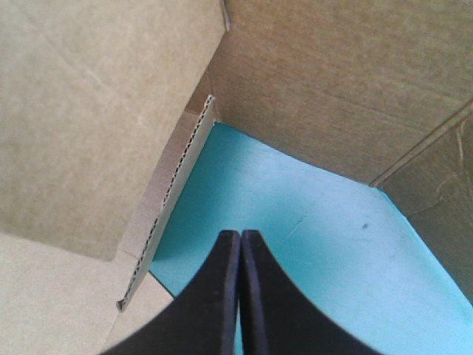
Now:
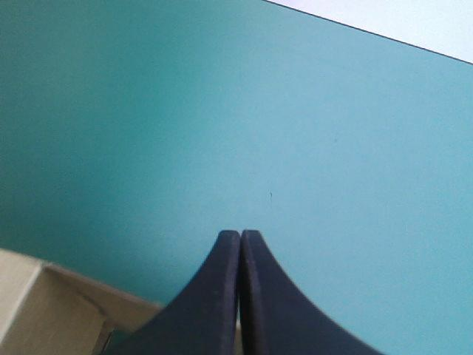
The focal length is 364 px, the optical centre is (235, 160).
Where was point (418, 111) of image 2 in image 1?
out of view
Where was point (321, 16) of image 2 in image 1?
out of view
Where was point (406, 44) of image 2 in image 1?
out of view
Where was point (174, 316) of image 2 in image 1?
on the gripper
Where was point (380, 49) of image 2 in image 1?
out of view
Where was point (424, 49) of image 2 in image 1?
out of view
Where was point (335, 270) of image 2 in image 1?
out of view
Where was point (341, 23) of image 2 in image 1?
out of view
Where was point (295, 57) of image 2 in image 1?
out of view
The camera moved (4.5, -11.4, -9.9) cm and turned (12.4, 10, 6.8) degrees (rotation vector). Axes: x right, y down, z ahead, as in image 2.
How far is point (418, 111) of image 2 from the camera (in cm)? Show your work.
Same point in image 1: out of view, so can't triangulate
Depth: about 39.4 cm
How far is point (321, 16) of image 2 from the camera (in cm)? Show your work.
Same point in image 1: out of view, so can't triangulate
Depth: about 43.1 cm
